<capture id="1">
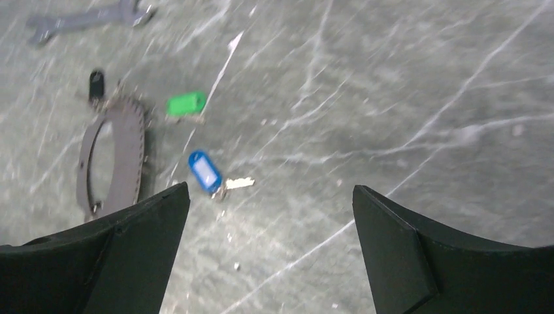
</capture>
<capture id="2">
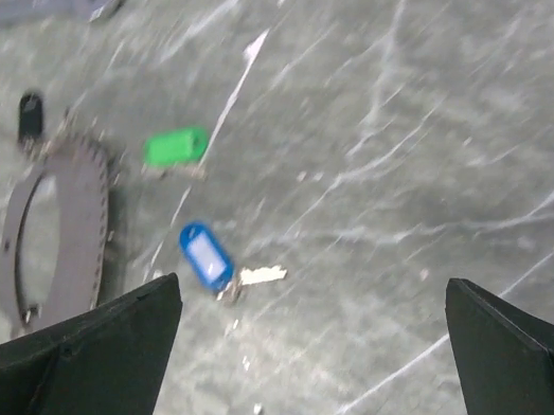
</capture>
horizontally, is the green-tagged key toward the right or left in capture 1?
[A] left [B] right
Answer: [A] left
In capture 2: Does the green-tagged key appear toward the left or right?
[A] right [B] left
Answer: [B] left
